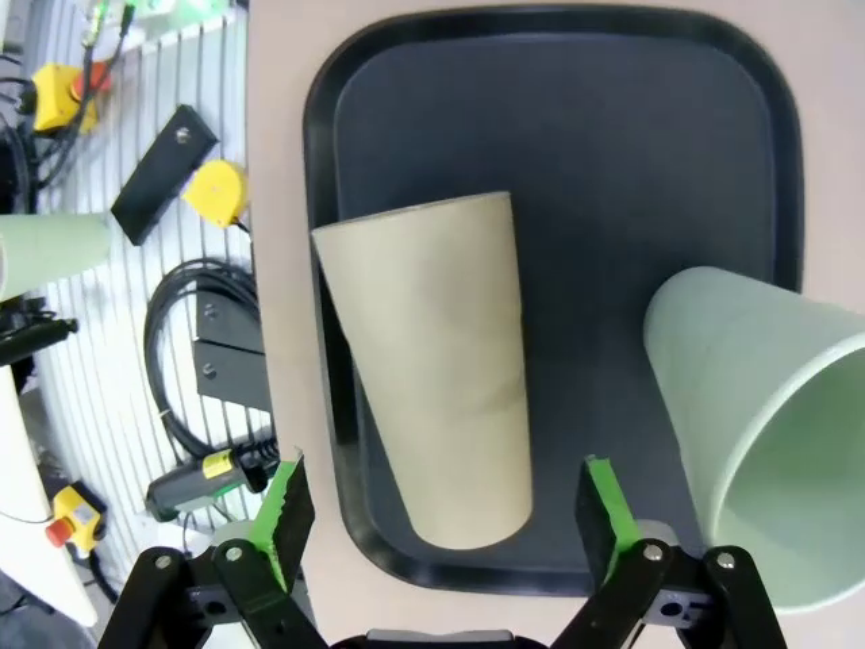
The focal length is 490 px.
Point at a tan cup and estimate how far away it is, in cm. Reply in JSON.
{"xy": [438, 379], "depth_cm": 18.8}
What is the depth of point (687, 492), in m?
0.255
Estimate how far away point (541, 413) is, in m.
0.263
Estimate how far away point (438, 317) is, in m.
0.179
